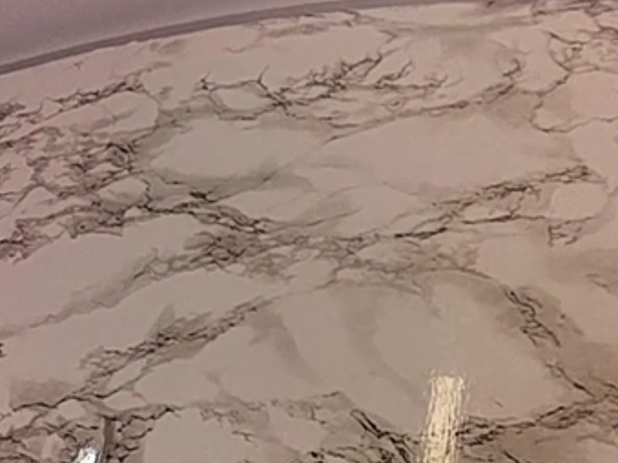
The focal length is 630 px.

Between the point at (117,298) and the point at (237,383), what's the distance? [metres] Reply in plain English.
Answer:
Straight-line distance, the point at (117,298) to the point at (237,383): 0.11 meters.
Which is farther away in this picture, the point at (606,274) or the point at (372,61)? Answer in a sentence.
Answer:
Between the point at (606,274) and the point at (372,61), the object deeper in the scene is the point at (372,61).
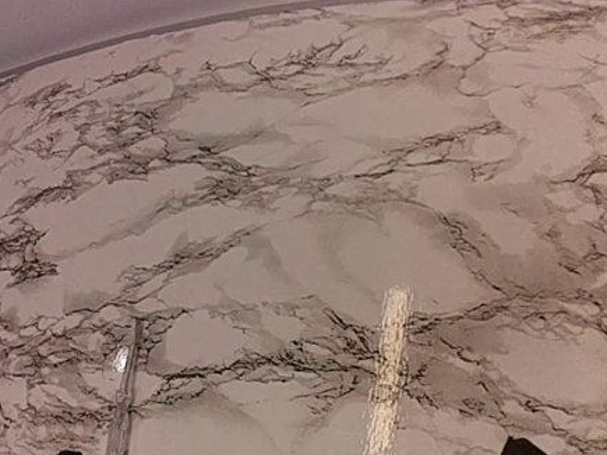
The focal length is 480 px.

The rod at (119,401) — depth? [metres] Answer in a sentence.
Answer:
The rod at (119,401) lies at roughly 0.32 meters from the camera.
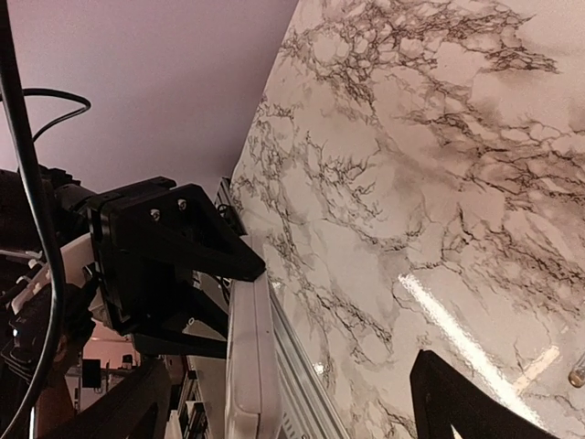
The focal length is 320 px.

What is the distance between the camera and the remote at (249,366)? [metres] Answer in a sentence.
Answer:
The z-distance from the camera to the remote at (249,366) is 0.10 meters.
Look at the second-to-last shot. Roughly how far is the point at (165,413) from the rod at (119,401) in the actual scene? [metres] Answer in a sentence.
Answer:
The segment joining the point at (165,413) and the rod at (119,401) has a length of 0.04 meters.
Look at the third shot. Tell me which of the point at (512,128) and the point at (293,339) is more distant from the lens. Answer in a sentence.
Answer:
Given the point at (512,128) and the point at (293,339), the farther one from the lens is the point at (293,339).
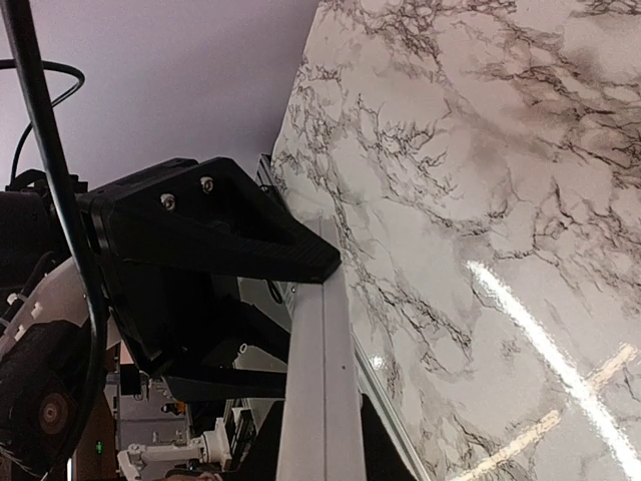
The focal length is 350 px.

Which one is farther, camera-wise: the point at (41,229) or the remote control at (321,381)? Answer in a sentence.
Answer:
In this photo, of the point at (41,229) and the remote control at (321,381), the more distant one is the point at (41,229).
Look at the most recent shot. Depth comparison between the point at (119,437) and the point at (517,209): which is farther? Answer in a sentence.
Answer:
Measured from the camera, the farther of the point at (119,437) and the point at (517,209) is the point at (119,437).
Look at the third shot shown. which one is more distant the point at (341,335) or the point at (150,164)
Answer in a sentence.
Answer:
Of the point at (341,335) and the point at (150,164), the camera is farther from the point at (150,164).
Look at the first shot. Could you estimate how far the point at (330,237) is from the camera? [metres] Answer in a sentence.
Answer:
The point at (330,237) appears at a camera distance of 0.38 meters.
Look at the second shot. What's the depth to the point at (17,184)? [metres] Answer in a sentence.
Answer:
The range from the camera to the point at (17,184) is 0.49 meters.
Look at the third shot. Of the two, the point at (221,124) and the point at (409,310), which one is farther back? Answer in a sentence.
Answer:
From the camera's viewpoint, the farther of the point at (221,124) and the point at (409,310) is the point at (221,124).
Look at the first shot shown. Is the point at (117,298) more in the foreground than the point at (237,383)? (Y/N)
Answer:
N
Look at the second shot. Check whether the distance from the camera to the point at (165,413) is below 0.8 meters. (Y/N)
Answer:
Y
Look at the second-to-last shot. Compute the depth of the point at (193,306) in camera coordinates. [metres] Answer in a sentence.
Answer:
The range from the camera to the point at (193,306) is 0.21 meters.
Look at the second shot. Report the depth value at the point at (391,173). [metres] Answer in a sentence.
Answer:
The point at (391,173) sits 0.36 meters from the camera.
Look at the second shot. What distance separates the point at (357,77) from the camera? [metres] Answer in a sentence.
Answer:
From where the picture was taken, the point at (357,77) is about 0.42 meters away.
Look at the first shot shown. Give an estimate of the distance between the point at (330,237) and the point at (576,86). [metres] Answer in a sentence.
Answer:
The estimated distance from the point at (576,86) to the point at (330,237) is 0.20 meters.
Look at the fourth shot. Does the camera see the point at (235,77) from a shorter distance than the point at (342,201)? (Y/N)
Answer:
N
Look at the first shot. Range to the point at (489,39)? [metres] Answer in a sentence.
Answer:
The range from the camera to the point at (489,39) is 0.44 meters.
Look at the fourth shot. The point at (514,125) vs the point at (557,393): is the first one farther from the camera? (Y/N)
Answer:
Y
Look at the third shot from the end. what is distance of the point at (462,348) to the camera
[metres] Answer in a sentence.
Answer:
The distance between the camera and the point at (462,348) comes out to 0.28 meters.
